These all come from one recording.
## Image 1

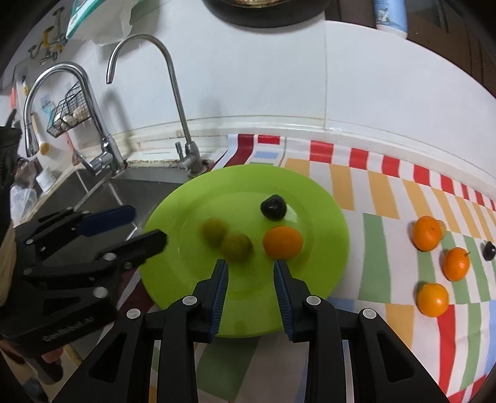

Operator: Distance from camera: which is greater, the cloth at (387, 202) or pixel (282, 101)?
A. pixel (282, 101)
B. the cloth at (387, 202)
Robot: A. pixel (282, 101)
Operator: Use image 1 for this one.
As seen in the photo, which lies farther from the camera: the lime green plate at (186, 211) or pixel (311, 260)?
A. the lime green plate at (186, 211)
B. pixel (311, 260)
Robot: A. the lime green plate at (186, 211)
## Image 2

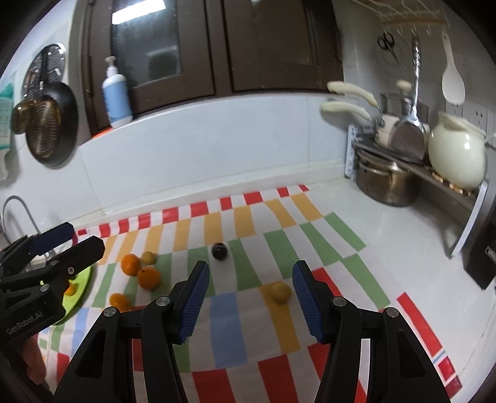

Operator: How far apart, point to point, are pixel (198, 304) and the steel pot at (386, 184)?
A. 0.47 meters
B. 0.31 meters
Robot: A. 0.47 meters
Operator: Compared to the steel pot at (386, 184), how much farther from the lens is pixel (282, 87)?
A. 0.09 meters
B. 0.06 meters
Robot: B. 0.06 meters
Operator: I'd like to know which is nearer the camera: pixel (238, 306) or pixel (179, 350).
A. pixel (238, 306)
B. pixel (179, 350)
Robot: B. pixel (179, 350)
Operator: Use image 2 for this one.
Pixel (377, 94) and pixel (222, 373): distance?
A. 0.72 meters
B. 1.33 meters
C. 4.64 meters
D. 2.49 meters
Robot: A. 0.72 meters
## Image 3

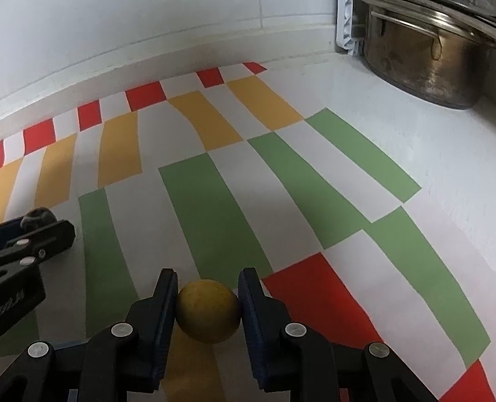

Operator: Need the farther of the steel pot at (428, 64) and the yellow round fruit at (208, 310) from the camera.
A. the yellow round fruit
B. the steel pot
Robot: B. the steel pot
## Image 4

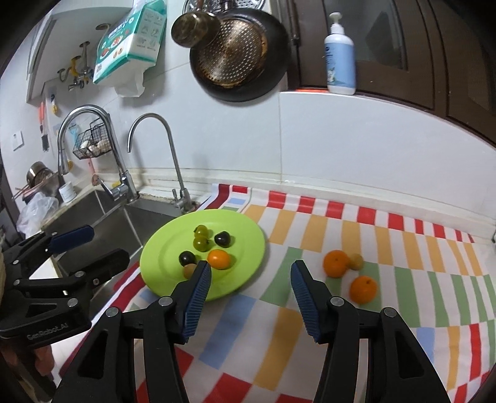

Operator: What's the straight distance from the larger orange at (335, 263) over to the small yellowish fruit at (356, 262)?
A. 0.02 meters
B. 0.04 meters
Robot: B. 0.04 meters
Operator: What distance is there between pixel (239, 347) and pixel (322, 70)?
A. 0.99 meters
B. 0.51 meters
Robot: B. 0.51 meters
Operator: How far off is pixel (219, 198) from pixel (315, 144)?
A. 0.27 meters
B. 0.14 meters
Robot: A. 0.27 meters
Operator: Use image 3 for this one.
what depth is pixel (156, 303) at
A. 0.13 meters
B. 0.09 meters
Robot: B. 0.09 meters
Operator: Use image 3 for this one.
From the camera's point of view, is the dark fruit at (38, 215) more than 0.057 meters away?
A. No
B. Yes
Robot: B. Yes
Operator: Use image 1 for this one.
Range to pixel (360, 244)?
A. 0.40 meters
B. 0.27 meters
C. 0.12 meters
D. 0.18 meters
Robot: D. 0.18 meters
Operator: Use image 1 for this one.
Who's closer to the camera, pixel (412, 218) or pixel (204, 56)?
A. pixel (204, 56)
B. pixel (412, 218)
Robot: B. pixel (412, 218)
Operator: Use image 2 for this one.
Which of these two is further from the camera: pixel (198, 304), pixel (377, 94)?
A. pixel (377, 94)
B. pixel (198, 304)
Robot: A. pixel (377, 94)
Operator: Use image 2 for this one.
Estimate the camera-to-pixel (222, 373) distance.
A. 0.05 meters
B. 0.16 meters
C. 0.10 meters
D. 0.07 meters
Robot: B. 0.16 meters
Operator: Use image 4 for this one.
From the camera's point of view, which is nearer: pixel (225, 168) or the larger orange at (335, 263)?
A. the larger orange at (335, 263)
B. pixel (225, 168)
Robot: A. the larger orange at (335, 263)
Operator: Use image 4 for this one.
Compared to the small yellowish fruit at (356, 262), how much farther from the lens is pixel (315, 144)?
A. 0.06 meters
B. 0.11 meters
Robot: B. 0.11 meters
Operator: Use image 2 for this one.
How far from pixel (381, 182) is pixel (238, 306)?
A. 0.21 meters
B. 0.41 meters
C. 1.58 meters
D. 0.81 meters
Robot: B. 0.41 meters
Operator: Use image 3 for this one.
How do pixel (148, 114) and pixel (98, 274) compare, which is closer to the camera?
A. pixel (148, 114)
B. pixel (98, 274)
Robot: B. pixel (98, 274)
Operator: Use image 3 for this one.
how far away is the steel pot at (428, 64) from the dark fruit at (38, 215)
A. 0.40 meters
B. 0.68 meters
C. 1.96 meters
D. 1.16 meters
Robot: A. 0.40 meters
